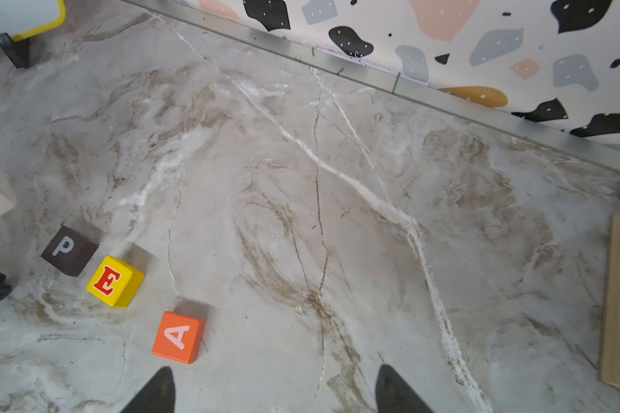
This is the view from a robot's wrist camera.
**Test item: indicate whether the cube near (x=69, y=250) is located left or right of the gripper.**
left

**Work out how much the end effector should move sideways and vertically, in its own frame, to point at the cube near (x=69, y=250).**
left 17cm, down 4cm

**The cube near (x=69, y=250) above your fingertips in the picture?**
yes

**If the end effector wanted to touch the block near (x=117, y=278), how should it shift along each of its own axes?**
left 13cm, down 5cm, forward 11cm

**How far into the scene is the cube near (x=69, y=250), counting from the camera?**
24cm

